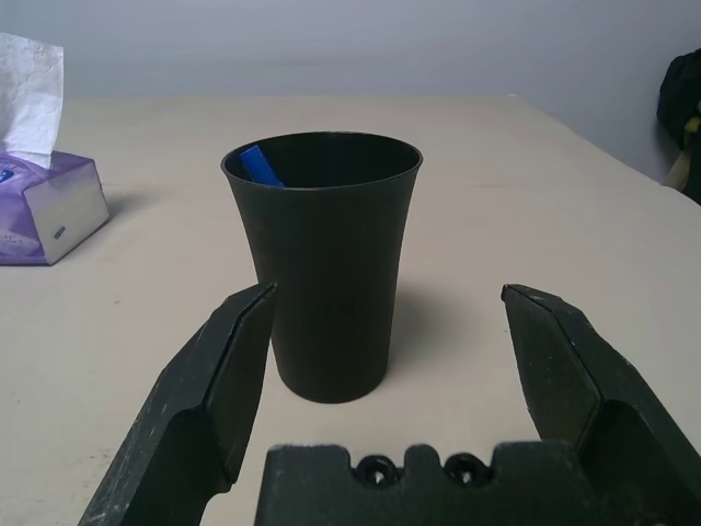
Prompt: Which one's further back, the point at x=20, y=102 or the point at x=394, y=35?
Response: The point at x=394, y=35

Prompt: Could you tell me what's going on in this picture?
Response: A black cup with a blue item inside stands on a pale tabletop between two dark gripper jaws, with a purple pack of tissues to the left.

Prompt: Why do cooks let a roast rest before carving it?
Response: Resting helps the meat hold on to its juices when it's sliced.

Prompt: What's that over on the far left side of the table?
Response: A purple pack of tissues

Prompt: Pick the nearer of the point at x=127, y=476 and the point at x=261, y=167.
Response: The point at x=127, y=476

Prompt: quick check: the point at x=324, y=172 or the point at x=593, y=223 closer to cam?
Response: The point at x=324, y=172

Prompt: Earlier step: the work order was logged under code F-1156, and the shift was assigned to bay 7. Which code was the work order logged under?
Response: F-1156

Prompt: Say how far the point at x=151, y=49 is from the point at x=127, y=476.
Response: 53.6 inches

